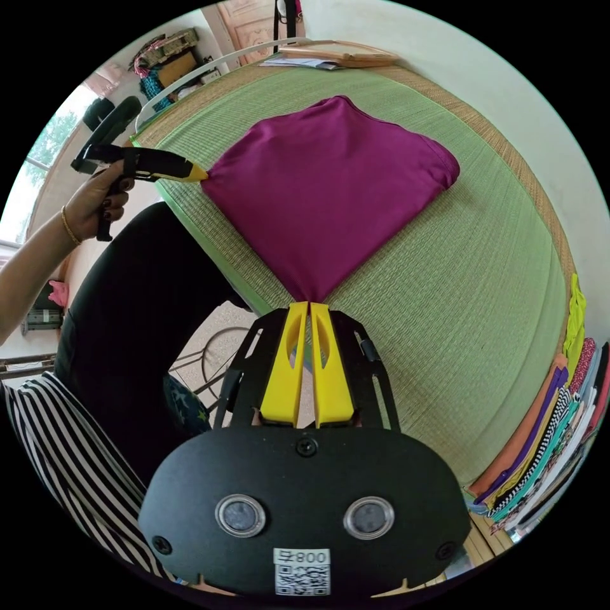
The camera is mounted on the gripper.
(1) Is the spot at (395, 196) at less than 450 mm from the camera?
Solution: yes
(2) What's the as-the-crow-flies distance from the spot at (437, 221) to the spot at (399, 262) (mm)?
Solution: approximately 118 mm
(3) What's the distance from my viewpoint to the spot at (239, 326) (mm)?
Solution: approximately 941 mm
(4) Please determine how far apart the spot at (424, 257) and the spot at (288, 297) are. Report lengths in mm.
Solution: approximately 208 mm
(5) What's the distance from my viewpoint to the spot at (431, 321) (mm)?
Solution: approximately 217 mm
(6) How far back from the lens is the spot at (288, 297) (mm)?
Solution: approximately 224 mm
